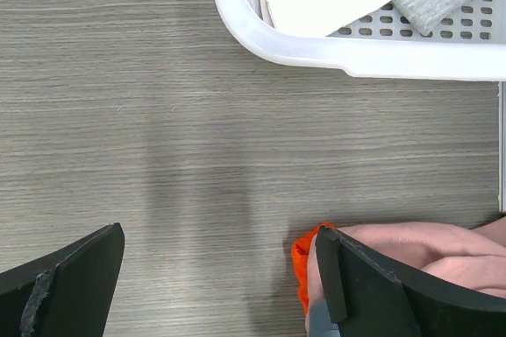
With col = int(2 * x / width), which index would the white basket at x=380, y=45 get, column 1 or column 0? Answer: Column 1
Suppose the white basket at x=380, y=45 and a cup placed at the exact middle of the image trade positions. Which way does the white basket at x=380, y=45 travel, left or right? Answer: Left
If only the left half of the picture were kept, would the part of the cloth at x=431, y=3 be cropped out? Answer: Yes
